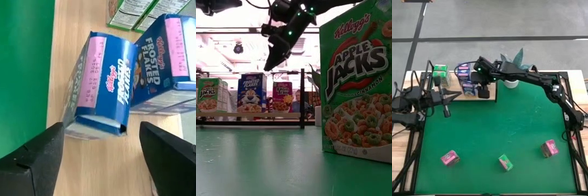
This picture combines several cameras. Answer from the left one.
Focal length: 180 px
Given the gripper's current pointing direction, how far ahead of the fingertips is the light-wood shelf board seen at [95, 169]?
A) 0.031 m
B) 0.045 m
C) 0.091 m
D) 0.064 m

C) 0.091 m

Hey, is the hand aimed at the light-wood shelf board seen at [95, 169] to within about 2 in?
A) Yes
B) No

B) No

